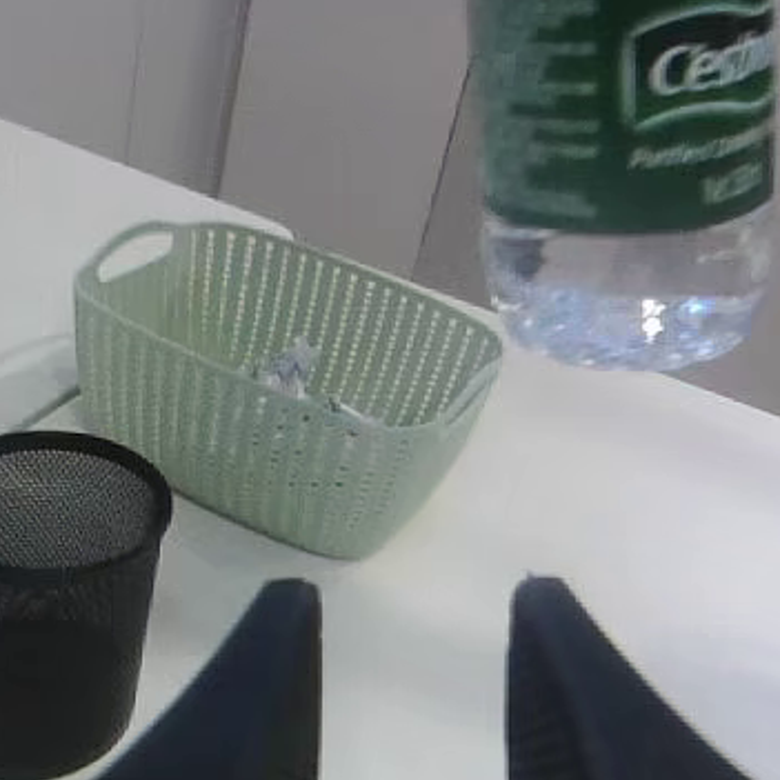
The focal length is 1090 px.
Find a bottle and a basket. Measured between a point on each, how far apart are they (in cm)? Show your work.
Bottle: pixel (623, 121), depth ≈ 20.0 cm
Basket: pixel (287, 410), depth ≈ 51.8 cm
Offset in the image plane ≈ 11.3 cm
Depth offset = 51.8 - 20.0 = 31.8 cm
Straight-line distance = √(offset in the image plane² + depth offset²) = √(11.3² + 31.8²) = 33.7 cm
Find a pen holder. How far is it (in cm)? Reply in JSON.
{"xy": [43, 594], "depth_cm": 37.4}
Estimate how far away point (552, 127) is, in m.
0.21
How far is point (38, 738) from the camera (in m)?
0.40
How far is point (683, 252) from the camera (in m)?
0.21
